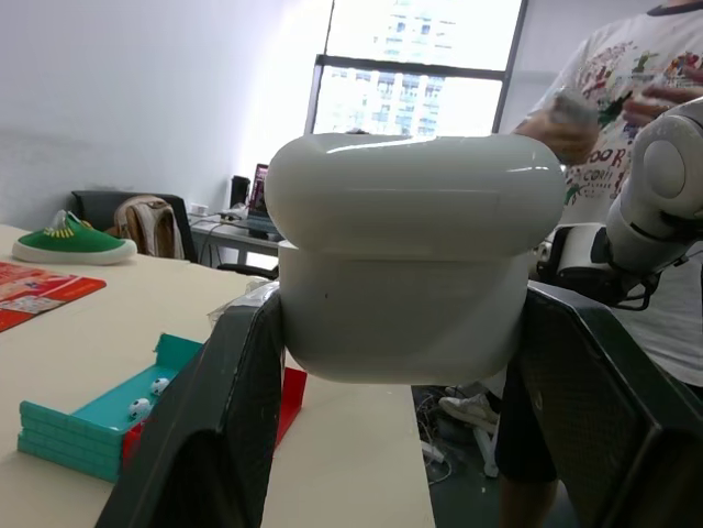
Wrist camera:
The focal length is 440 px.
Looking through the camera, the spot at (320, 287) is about 9 centimetres away.
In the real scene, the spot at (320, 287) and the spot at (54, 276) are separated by 68 centimetres, point to point.
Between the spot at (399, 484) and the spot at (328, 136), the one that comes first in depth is the spot at (328, 136).
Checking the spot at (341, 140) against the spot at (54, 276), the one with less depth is the spot at (341, 140).
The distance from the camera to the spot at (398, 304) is 9 centimetres.
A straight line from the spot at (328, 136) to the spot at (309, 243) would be 2 centimetres long.
